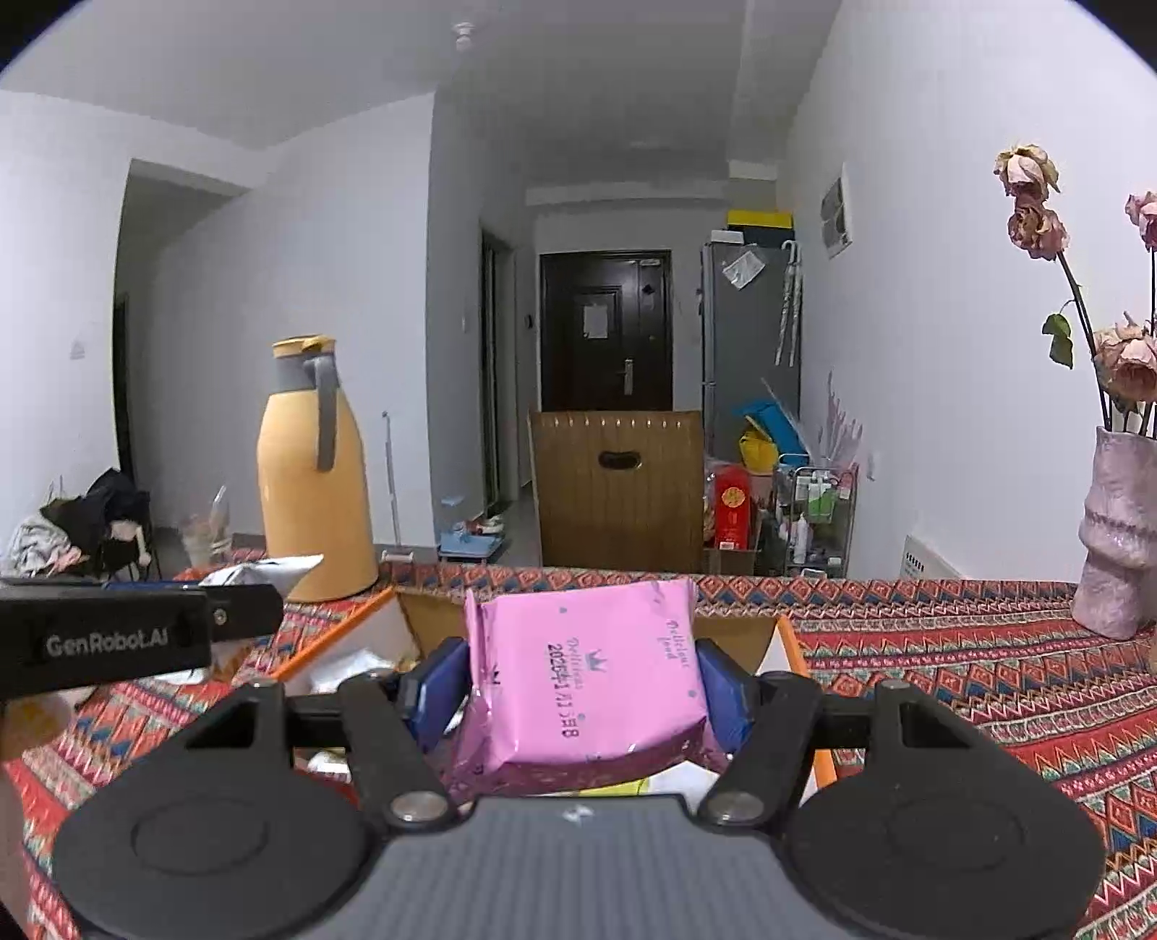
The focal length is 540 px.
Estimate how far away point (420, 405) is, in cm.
271.6
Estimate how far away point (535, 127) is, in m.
2.895
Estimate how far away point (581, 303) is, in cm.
456.6
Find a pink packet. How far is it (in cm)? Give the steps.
Position in the image: (588, 687)
Edges: (470, 696), (698, 672)
Size in the image = √((698 − 470)² + (696 − 672)²) = 229 px
Actual size ≈ 5.1 cm
Depth = focal length × actual size / size in the image = 540 × 5.1 / 229 = 12.0 cm
